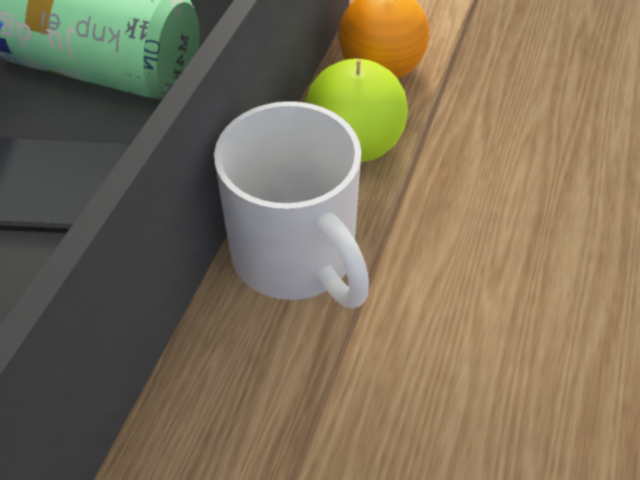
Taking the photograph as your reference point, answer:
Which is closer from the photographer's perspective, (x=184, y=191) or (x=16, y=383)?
(x=16, y=383)

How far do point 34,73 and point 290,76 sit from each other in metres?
0.195

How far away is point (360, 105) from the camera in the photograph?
1.369 feet

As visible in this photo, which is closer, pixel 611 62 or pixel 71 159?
pixel 71 159

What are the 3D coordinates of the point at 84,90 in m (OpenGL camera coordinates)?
(-0.168, 0.107, -0.501)

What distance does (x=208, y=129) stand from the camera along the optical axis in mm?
356

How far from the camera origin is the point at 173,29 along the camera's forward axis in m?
0.457

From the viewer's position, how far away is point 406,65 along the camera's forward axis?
483mm

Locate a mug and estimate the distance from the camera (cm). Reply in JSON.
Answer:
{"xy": [293, 171], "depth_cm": 41.9}

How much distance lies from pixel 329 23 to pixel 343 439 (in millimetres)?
866

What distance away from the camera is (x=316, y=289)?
39.7 centimetres

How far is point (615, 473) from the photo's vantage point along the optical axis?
118.6 centimetres

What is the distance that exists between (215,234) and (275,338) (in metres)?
0.071

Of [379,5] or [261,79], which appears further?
[379,5]

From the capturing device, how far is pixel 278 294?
39.7 cm

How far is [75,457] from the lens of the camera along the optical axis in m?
0.313

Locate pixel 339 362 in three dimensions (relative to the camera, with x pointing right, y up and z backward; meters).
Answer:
(0.011, -0.070, -0.398)

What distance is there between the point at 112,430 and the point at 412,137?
10.54 inches
